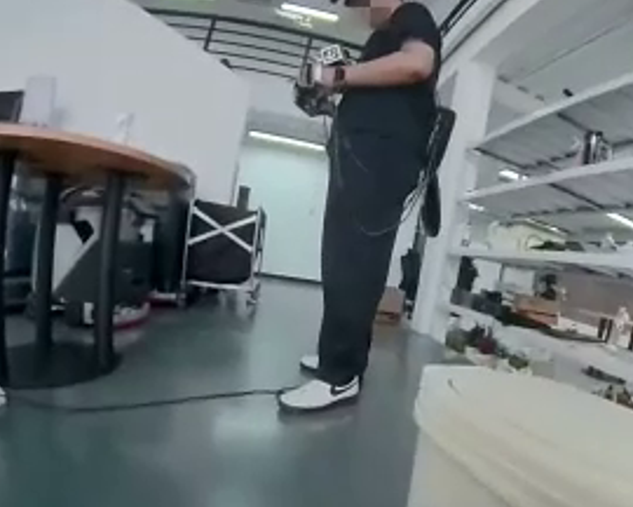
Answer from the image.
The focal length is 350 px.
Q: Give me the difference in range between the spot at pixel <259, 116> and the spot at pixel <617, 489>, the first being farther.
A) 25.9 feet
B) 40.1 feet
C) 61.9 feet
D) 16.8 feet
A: D)
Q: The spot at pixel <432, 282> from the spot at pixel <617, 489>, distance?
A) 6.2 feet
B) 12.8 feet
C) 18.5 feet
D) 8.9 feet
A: D)
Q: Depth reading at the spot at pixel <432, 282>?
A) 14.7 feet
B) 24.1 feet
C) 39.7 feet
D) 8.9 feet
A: D)
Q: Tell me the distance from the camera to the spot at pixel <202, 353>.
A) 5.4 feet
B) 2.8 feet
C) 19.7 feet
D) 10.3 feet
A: A)
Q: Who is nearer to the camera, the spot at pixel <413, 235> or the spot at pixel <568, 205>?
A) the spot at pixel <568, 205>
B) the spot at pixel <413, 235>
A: A)
